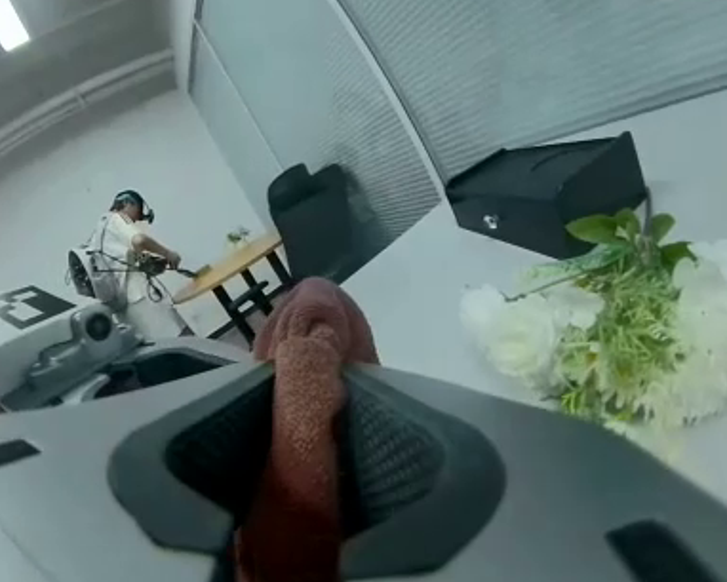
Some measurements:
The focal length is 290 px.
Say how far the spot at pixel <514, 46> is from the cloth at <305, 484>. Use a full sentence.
The actual distance between the spot at pixel <514, 46> and the cloth at <305, 484> is close to 84.2 centimeters.
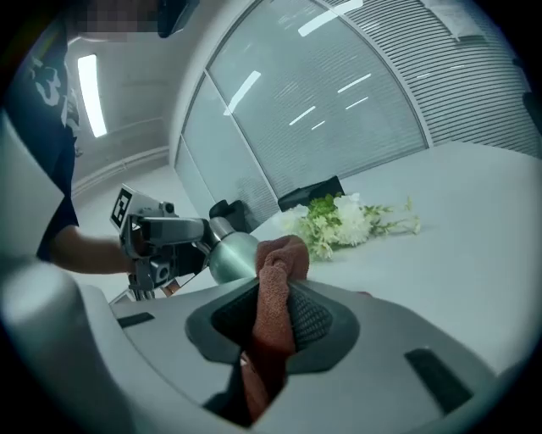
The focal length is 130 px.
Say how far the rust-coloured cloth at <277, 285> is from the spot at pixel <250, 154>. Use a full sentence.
The actual distance between the rust-coloured cloth at <277, 285> and the spot at pixel <250, 154> is close to 115.2 centimeters.
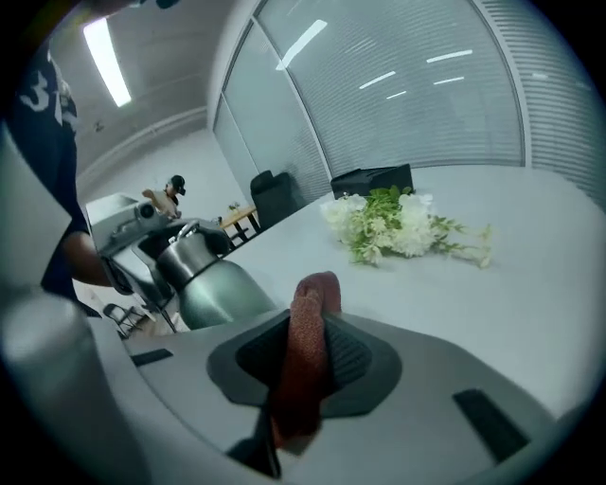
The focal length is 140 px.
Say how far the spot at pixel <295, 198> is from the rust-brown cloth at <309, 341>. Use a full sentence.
The actual distance between the spot at pixel <295, 198> and the rust-brown cloth at <309, 341> is close to 149.4 centimeters.
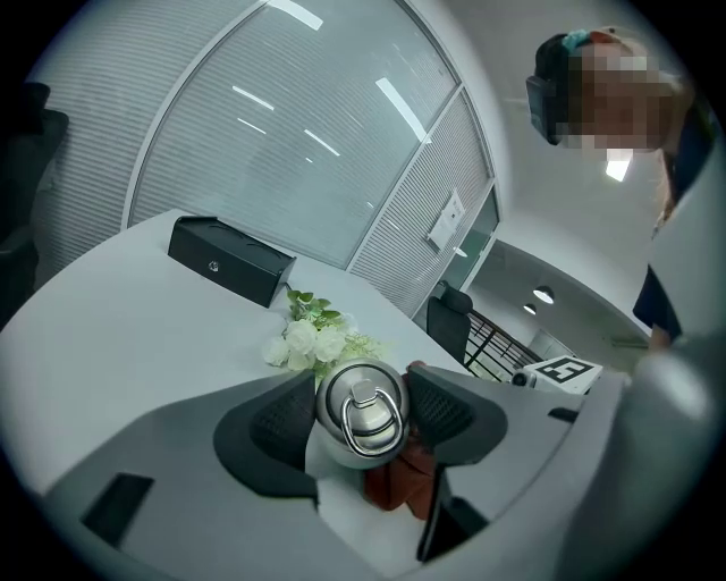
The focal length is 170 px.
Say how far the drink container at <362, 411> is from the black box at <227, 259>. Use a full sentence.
The actual distance between the drink container at <362, 411> and the black box at <227, 259> is close to 32.6 centimeters.
